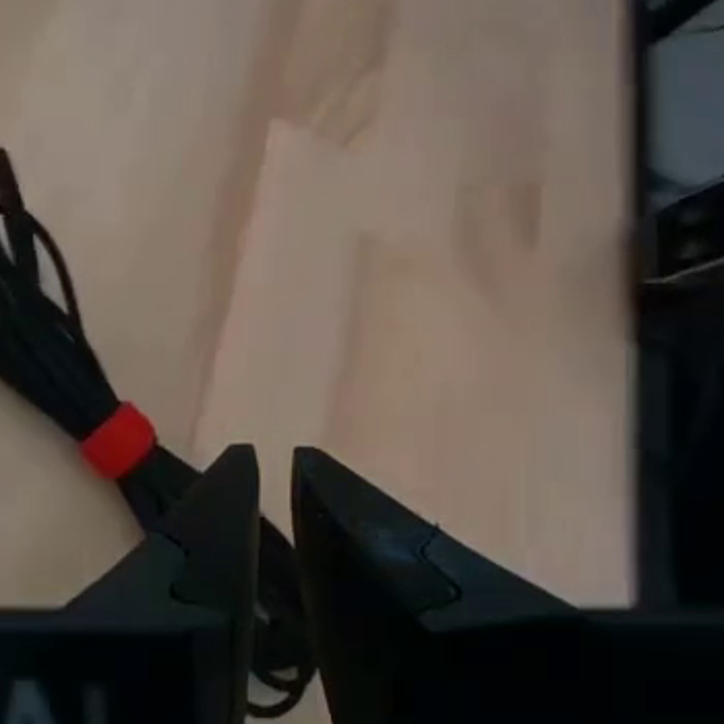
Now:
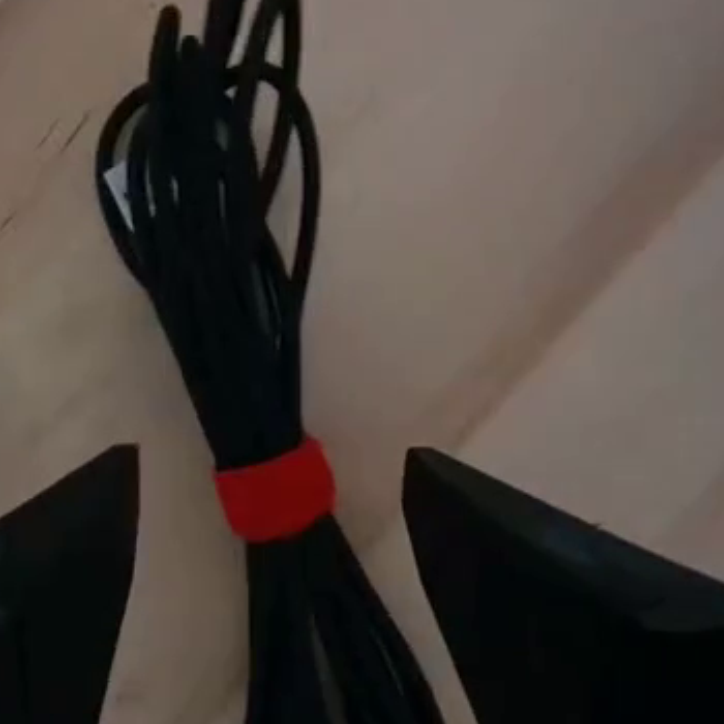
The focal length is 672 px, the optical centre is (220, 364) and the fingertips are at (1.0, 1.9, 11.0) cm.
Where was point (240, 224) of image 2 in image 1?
[25, 294]
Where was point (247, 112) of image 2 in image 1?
out of view
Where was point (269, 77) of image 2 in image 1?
out of view
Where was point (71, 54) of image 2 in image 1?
out of view
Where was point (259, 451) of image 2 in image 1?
[98, 416]
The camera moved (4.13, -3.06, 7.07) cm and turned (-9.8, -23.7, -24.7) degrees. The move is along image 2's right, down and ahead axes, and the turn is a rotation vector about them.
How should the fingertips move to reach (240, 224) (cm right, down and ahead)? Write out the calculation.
In image 1: (25, 294)
Lens distortion: small
Corrected for the turn = (25, 294) rotated by (9.8, 23.7, 24.7) degrees = (372, 162)
Disparity in x = 372 - 240 = 132 px
Pixels from centre = 372 - 220 = 152 px
Depth = (focal length · move right - pixels from centre · move ahead) / disparity = (672 · 4.13 - 152 · 7.07) / 132 = (2775.36 - 1074.64) / 132 = 1700.72 / 132 = 12.9 cm
Right of the camera = (x - centre x) · depth / focal length = (240 - 220) · 12.9 / 672 = 0.4 cm
Down from the camera = (y - centre y) · depth / focal length = (224 - 364) · 12.9 / 672 = -2.7 cm
From the fingertips = (right, down, depth) - fingertips = (0.4, -2.7, 12.9) - (1.0, 1.9, 11.0) = (-0.6, -4.6, 1.9) cm
Would closing now pinch that exact spot? no
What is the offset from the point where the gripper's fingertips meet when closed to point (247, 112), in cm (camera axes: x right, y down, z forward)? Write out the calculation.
In image 1: out of view, so can't triangulate
Estimated depth ≈ 13.3 cm
Right of the camera = (x - centre x) · depth / focal length = (247 - 220) · 13.3 / 672 = 0.5 cm
Down from the camera = (y - centre y) · depth / focal length = (112 - 364) · 13.3 / 672 = -5.0 cm
From the fingertips = (right, down, depth) - fingertips = (0.5, -5.0, 13.3) - (1.0, 1.9, 11.0) = (-0.5, -6.9, 2.3) cm
Would closing now pinch that exact spot? no
